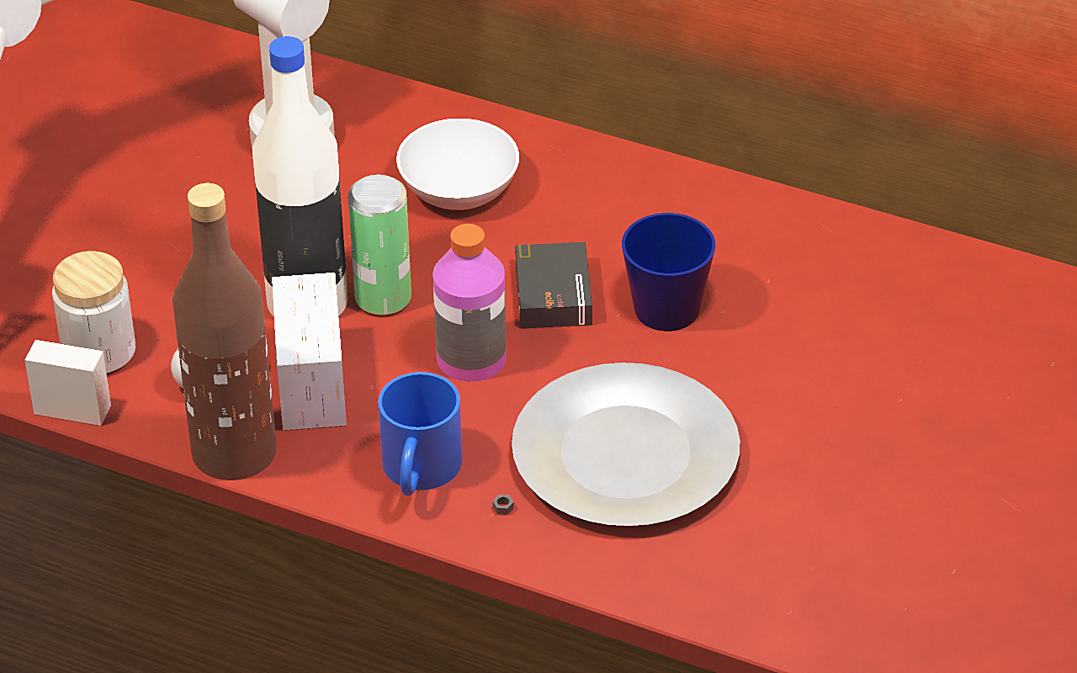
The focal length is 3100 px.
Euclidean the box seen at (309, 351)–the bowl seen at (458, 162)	0.4 m
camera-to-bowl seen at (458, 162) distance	3.0 m
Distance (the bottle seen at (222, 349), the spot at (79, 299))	0.2 m
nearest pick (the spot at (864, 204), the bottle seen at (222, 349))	the bottle seen at (222, 349)
